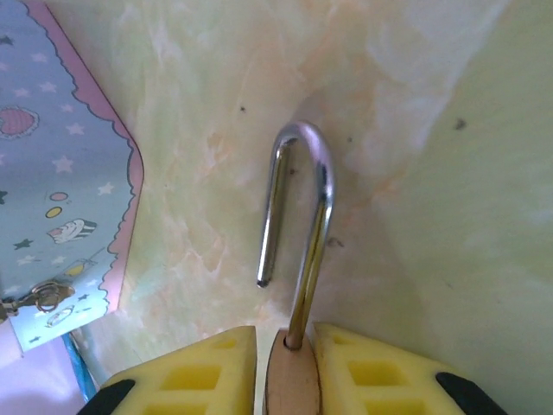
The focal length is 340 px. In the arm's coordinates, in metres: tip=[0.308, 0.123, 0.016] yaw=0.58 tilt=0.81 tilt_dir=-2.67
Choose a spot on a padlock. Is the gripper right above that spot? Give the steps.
Padlock: pixel (292, 380)
Where the gripper would land: (285, 339)
Error right in the image: about 0.013 m
Error up in the image: about 0.003 m
Image right, in the arm's axes = (cos(yaw), sin(yaw)) = (cos(0.58), sin(0.58)) = (0.836, 0.548)
Image up, in the arm's axes = (-sin(yaw), cos(yaw)) = (-0.548, 0.836)
Move = error right * image right + error up * image up = 0.013 * (0.836, 0.548) + 0.003 * (-0.548, 0.836) = (0.009, 0.010) m
Target = tip + move = (0.308, 0.123) + (0.009, 0.010) = (0.317, 0.133) m
Length of the move = sqrt(0.009^2 + 0.010^2) = 0.013 m
Lined up (within 0.02 m)? 0.013 < 0.02, so yes
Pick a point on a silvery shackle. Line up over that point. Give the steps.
Silvery shackle: pixel (312, 259)
Where the gripper would land: (285, 339)
Error right in the image: about 0.010 m
Error up in the image: about 0.030 m
Image right, in the arm's axes = (cos(yaw), sin(yaw)) = (cos(0.58), sin(0.58)) = (0.836, 0.548)
Image up, in the arm's axes = (-sin(yaw), cos(yaw)) = (-0.548, 0.836)
Move = error right * image right + error up * image up = 0.010 * (0.836, 0.548) + 0.030 * (-0.548, 0.836) = (-0.008, 0.031) m
Target = tip + move = (0.308, 0.123) + (-0.008, 0.031) = (0.300, 0.154) m
Length of the move = sqrt((-0.008)^2 + 0.031^2) = 0.032 m
Already lined up (within 0.02 m)? 0.032 >= 0.02, so no
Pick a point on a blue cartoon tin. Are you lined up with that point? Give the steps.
Blue cartoon tin: pixel (52, 173)
Where the gripper would land: (285, 339)
Error right in the image: about -0.086 m
Error up in the image: about 0.040 m
Image right, in the arm's axes = (cos(yaw), sin(yaw)) = (cos(0.58), sin(0.58)) = (0.836, 0.548)
Image up, in the arm's axes = (-sin(yaw), cos(yaw)) = (-0.548, 0.836)
Move = error right * image right + error up * image up = -0.086 * (0.836, 0.548) + 0.040 * (-0.548, 0.836) = (-0.094, -0.014) m
Target = tip + move = (0.308, 0.123) + (-0.094, -0.014) = (0.214, 0.109) m
Length of the move = sqrt((-0.094)^2 + (-0.014)^2) = 0.095 m
Lined up (within 0.02 m)? 0.095 >= 0.02, so no
